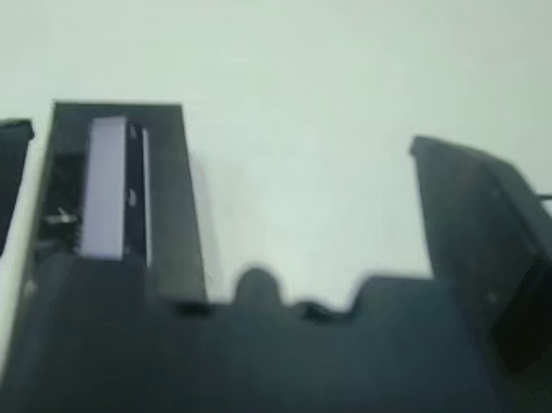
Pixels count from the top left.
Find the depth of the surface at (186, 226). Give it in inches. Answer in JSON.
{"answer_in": 6.3}
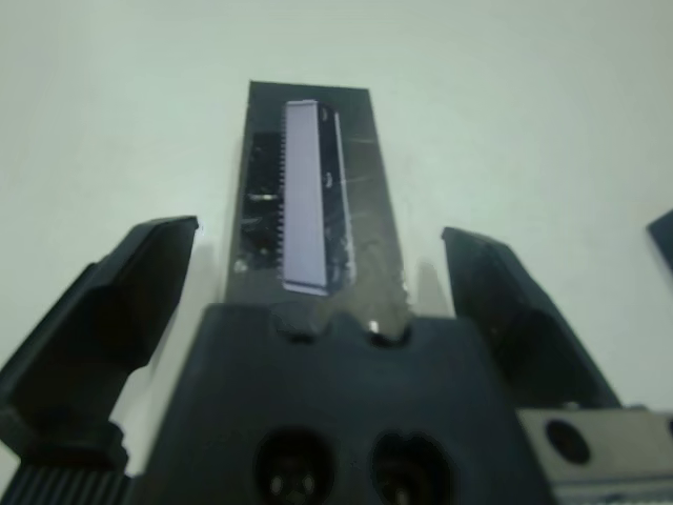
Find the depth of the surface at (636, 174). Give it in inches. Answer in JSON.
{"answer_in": 6.4}
